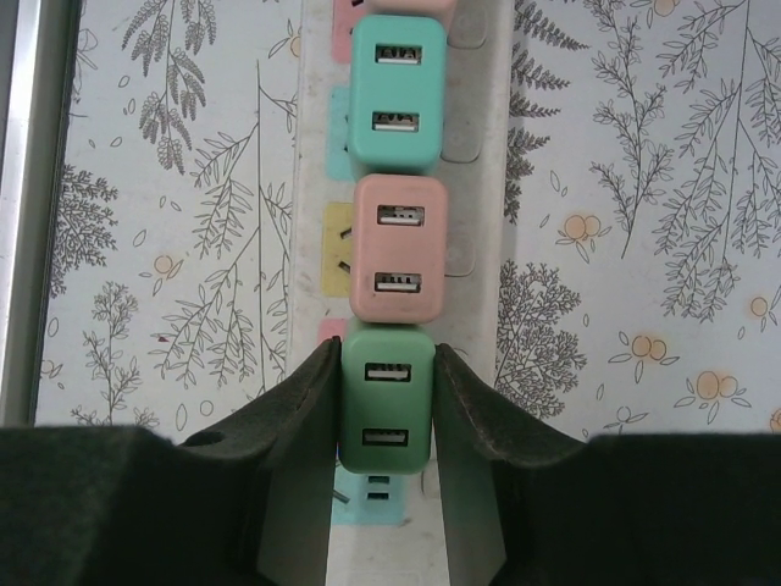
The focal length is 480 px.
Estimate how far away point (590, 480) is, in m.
0.035
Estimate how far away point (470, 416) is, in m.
0.088
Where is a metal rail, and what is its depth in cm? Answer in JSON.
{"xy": [25, 208], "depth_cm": 19.5}
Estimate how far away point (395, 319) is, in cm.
12.9
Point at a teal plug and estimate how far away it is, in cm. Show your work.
Position in the image: (402, 97)
Opposite edges: (349, 94), (443, 97)
Size in pixels = √((443 - 349)² + (97 - 94)²) = 94 px
Real size ≈ 2.5 cm
Distance = focal length · real size / size in pixels = 480 · 2.5 / 94 = 12.8 cm
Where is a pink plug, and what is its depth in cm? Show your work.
Position in the image: (399, 250)
Opposite edges: (396, 322), (401, 174)
Size in pixels = √((401 - 396)² + (322 - 174)²) = 148 px
Real size ≈ 3.9 cm
Distance = focal length · real size / size in pixels = 480 · 3.9 / 148 = 12.6 cm
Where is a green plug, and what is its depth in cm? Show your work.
Position in the image: (387, 396)
Opposite edges: (384, 472), (389, 326)
Size in pixels = √((389 - 384)² + (472 - 326)²) = 146 px
Real size ≈ 3.9 cm
Distance = focal length · real size / size in pixels = 480 · 3.9 / 146 = 12.8 cm
